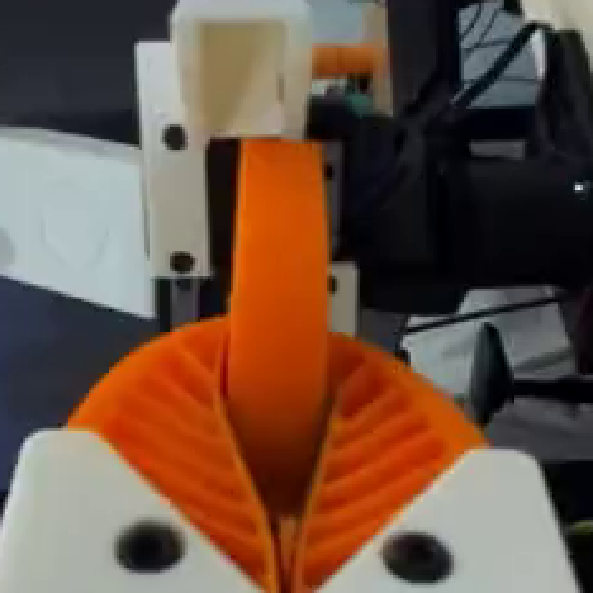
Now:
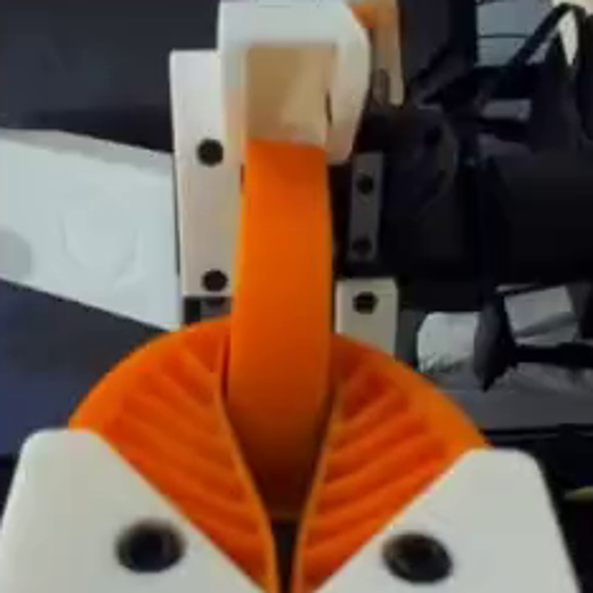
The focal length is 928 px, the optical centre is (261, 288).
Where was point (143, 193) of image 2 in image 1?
[114, 183]
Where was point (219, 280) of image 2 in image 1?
[186, 261]
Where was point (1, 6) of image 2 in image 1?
[5, 48]
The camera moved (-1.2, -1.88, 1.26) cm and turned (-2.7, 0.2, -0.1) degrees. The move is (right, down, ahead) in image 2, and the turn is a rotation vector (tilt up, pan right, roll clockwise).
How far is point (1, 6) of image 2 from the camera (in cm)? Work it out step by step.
Match in image 1: (5, 48)
Lens distortion: small
Without the rotation = (5, 48) rotated by (2.7, -0.2, 0.1) degrees = (-2, 0)
Shift in y = 0 - 6 = -6 px, too small to triangulate
Estimated depth ~ 256.5 cm
